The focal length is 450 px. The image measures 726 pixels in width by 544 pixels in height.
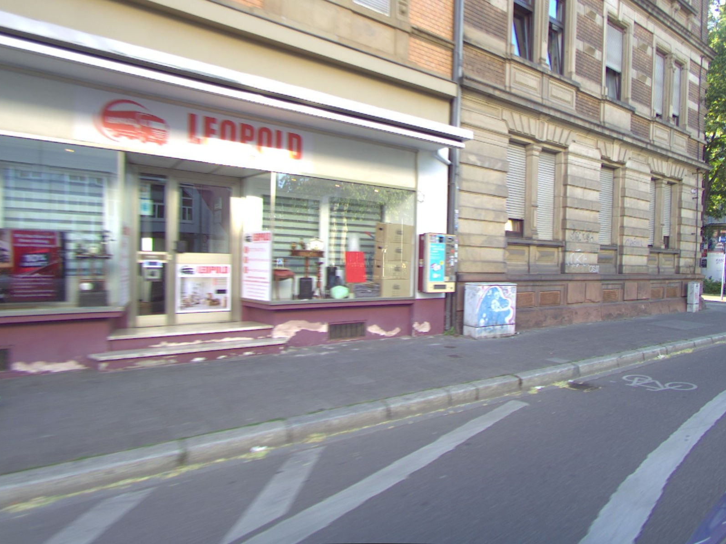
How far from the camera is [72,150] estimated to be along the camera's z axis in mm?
5773

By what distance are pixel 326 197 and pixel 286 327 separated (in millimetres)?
2342

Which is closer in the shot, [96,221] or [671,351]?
[96,221]

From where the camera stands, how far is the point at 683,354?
25.6ft

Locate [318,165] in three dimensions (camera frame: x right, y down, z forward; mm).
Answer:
(-677, -1579, 6957)

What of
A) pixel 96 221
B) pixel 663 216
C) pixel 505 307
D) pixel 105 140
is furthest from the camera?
pixel 663 216

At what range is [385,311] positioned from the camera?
7.90 meters

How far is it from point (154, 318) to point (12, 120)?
286 centimetres

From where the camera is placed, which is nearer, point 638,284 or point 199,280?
point 199,280

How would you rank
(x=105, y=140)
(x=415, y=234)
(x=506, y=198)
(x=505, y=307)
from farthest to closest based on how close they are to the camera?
(x=506, y=198) → (x=505, y=307) → (x=415, y=234) → (x=105, y=140)

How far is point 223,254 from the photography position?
7.08 meters

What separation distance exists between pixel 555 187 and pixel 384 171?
17.5ft

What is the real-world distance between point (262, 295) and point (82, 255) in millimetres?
2330

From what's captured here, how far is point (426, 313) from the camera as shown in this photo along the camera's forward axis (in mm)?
8247

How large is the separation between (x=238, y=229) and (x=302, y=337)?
1935 millimetres

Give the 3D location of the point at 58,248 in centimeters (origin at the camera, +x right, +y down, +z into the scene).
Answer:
(-362, -28, 550)

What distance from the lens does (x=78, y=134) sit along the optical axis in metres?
5.28

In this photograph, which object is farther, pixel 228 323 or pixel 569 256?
pixel 569 256

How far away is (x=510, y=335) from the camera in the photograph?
336 inches

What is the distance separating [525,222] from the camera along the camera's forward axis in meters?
10.2

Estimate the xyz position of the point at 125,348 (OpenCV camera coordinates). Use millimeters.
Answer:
(-2994, 925, 5814)

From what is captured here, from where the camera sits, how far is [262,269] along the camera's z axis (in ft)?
22.4

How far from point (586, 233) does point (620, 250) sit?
1.92 metres
